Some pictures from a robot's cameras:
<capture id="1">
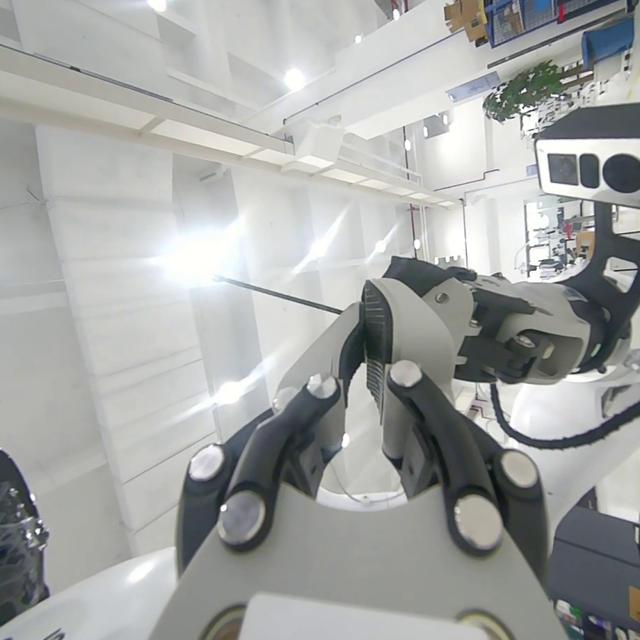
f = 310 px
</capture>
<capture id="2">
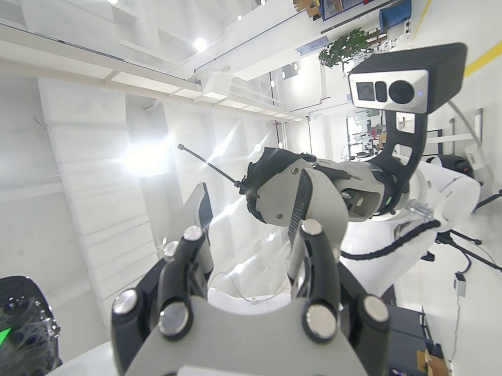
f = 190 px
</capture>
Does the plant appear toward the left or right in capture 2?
right

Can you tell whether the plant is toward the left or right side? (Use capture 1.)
right

